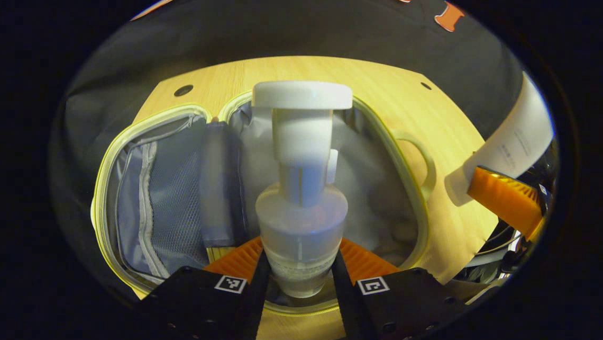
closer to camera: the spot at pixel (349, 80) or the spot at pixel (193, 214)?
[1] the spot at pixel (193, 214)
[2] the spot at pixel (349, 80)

1

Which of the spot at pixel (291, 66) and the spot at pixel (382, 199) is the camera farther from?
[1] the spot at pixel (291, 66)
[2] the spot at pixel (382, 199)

1

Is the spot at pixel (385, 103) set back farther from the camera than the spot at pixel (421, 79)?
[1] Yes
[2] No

2

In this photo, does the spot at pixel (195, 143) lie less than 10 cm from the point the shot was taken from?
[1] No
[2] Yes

1

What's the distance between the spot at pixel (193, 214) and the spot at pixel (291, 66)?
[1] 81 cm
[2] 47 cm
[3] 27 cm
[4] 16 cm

2

